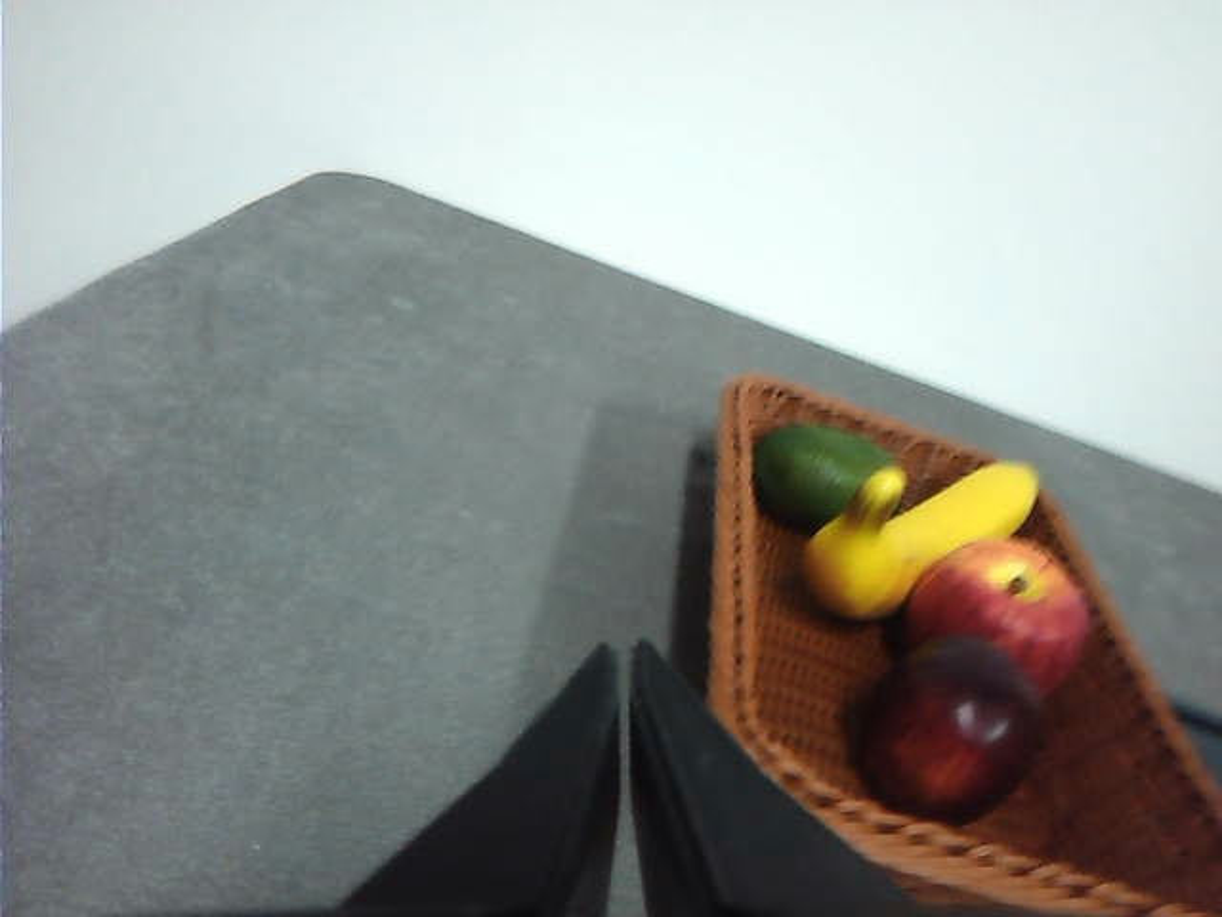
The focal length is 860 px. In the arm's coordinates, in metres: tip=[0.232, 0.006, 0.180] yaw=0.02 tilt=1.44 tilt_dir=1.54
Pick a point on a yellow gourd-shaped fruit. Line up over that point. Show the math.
Yellow gourd-shaped fruit: pixel (915, 541)
Going straight down, the gripper lands: below the picture
Offset right in the picture ≈ 0.176 m
Offset up in the picture ≈ 0.248 m
Picture right, in the arm's axes = (cos(yaw), sin(yaw)) = (cos(0.02), sin(0.02)) = (1.000, 0.020)
Picture up, in the arm's axes = (-sin(yaw), cos(yaw)) = (-0.020, 1.000)
Move = offset right * picture right + offset up * picture up = 0.176 * (1.000, 0.020) + 0.248 * (-0.020, 1.000) = (0.171, 0.252) m
Target = tip + move = (0.232, 0.006) + (0.171, 0.252) = (0.403, 0.258) m
Distance to move = sqrt(0.171^2 + 0.252^2) = 0.305 m
Lined up before moving (within 0.02 m)? 0.305 >= 0.02, so no
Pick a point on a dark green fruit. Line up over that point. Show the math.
Dark green fruit: pixel (821, 472)
Going straight down, the gripper lands: below the picture
Offset right in the picture ≈ 0.138 m
Offset up in the picture ≈ 0.292 m
Picture right, in the arm's axes = (cos(yaw), sin(yaw)) = (cos(0.02), sin(0.02)) = (1.000, 0.020)
Picture up, in the arm's axes = (-sin(yaw), cos(yaw)) = (-0.020, 1.000)
Move = offset right * picture right + offset up * picture up = 0.138 * (1.000, 0.020) + 0.292 * (-0.020, 1.000) = (0.132, 0.295) m
Target = tip + move = (0.232, 0.006) + (0.132, 0.295) = (0.364, 0.301) m
Distance to move = sqrt(0.132^2 + 0.295^2) = 0.323 m
Lined up before moving (within 0.02 m)? 0.323 >= 0.02, so no
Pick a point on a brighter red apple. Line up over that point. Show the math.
Brighter red apple: pixel (997, 602)
Going straight down, the gripper lands: below the picture
Offset right in the picture ≈ 0.187 m
Offset up in the picture ≈ 0.189 m
Picture right, in the arm's axes = (cos(yaw), sin(yaw)) = (cos(0.02), sin(0.02)) = (1.000, 0.020)
Picture up, in the arm's axes = (-sin(yaw), cos(yaw)) = (-0.020, 1.000)
Move = offset right * picture right + offset up * picture up = 0.187 * (1.000, 0.020) + 0.189 * (-0.020, 1.000) = (0.183, 0.193) m
Target = tip + move = (0.232, 0.006) + (0.183, 0.193) = (0.415, 0.199) m
Distance to move = sqrt(0.183^2 + 0.193^2) = 0.266 m
Lined up before moving (within 0.02 m)? 0.266 >= 0.02, so no
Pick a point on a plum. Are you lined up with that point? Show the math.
Plum: pixel (949, 726)
Going straight down, the gripper lands: below the picture
Offset right in the picture ≈ 0.147 m
Offset up in the picture ≈ 0.122 m
Picture right, in the arm's axes = (cos(yaw), sin(yaw)) = (cos(0.02), sin(0.02)) = (1.000, 0.020)
Picture up, in the arm's axes = (-sin(yaw), cos(yaw)) = (-0.020, 1.000)
Move = offset right * picture right + offset up * picture up = 0.147 * (1.000, 0.020) + 0.122 * (-0.020, 1.000) = (0.145, 0.125) m
Target = tip + move = (0.232, 0.006) + (0.145, 0.125) = (0.377, 0.131) m
Distance to move = sqrt(0.145^2 + 0.125^2) = 0.191 m
Lined up (within 0.02 m)? 0.191 >= 0.02, so no
